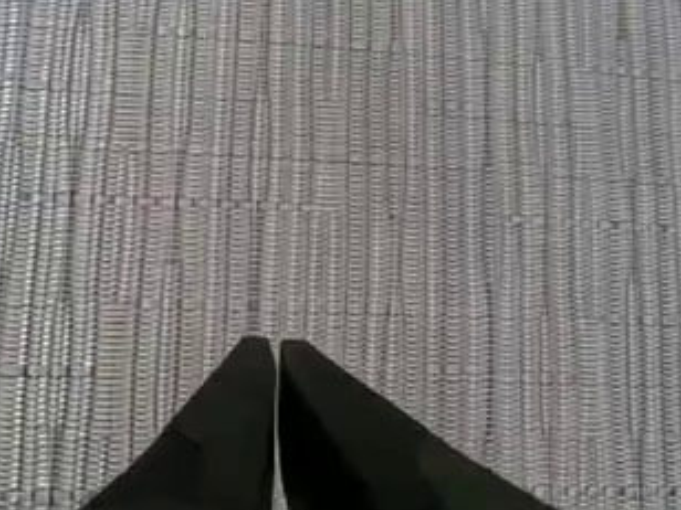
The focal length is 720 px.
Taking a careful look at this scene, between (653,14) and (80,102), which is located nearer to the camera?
(80,102)

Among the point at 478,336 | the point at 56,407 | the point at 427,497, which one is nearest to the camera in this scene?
the point at 427,497

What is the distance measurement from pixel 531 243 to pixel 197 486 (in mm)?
168

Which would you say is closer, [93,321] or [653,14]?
[93,321]

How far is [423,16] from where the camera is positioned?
8.40 inches

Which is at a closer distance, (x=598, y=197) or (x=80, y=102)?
(x=80, y=102)

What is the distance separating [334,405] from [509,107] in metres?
0.155

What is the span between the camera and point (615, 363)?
0.217m

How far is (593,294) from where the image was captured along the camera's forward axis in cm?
21.8

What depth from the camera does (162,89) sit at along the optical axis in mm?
186

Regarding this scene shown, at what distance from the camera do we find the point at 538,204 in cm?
21.6

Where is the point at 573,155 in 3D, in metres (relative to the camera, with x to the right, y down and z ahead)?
(0.066, -0.029, 0.222)

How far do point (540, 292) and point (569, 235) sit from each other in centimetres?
1.9

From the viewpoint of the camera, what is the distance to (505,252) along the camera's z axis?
211mm

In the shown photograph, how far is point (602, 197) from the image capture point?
0.732 feet

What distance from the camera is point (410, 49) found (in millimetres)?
211

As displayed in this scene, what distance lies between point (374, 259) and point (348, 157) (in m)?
0.029

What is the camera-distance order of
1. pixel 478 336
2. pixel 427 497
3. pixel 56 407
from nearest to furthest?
1. pixel 427 497
2. pixel 56 407
3. pixel 478 336

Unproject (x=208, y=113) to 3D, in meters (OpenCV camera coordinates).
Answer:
(-0.036, -0.038, 0.190)

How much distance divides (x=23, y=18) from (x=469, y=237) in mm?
135

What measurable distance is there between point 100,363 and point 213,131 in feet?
0.223

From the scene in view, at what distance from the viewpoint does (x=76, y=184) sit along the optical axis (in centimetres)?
17.6

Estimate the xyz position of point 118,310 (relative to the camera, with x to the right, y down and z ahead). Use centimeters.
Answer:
(-5.6, 1.4, 17.5)
